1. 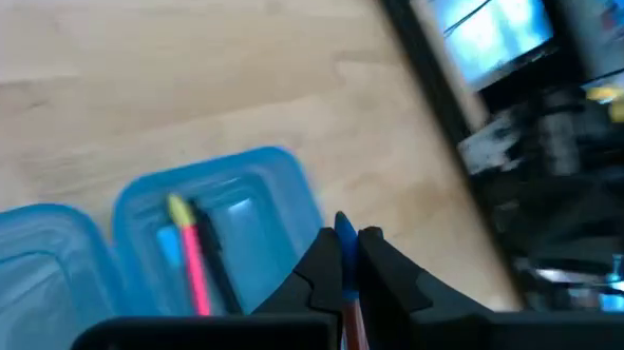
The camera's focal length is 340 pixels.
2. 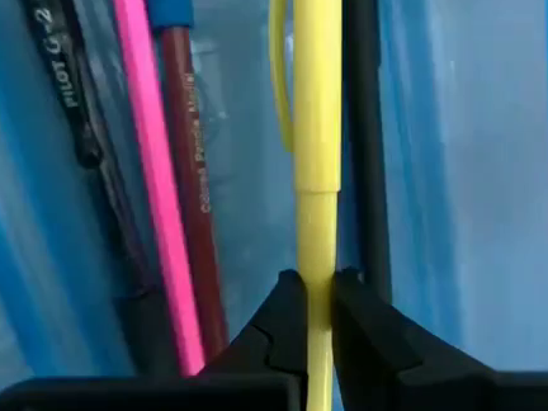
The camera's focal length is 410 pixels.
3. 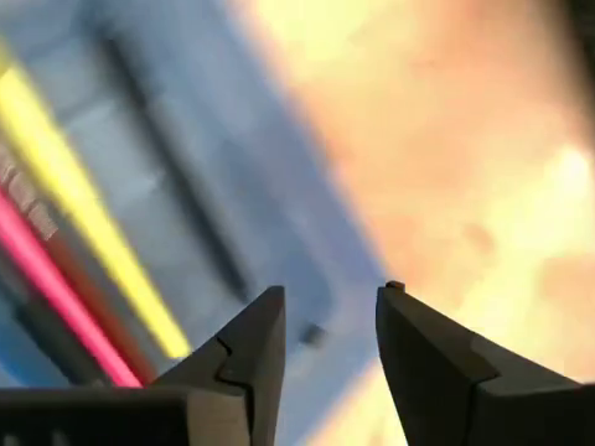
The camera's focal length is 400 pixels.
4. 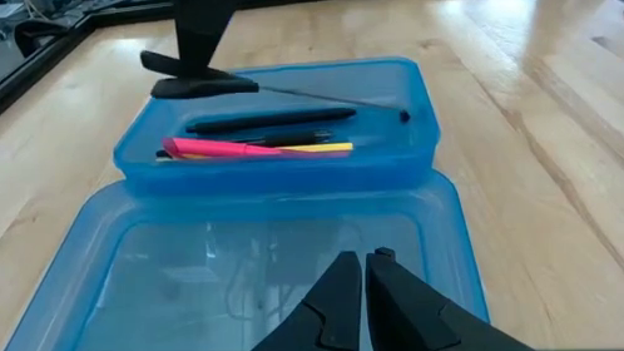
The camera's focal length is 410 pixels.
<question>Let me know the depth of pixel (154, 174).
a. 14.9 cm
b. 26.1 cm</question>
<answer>b.</answer>
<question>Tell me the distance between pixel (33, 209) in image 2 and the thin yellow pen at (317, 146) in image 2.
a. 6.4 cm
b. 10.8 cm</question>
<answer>a.</answer>
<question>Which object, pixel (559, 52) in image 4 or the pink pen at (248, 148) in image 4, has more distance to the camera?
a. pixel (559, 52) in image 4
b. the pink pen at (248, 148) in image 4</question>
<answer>a.</answer>
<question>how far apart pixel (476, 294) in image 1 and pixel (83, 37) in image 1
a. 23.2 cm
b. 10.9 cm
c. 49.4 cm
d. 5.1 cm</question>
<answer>c.</answer>
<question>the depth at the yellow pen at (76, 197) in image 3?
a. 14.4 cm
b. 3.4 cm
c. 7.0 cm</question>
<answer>a.</answer>
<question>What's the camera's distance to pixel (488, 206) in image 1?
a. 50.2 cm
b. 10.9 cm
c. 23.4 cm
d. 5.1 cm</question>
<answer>a.</answer>
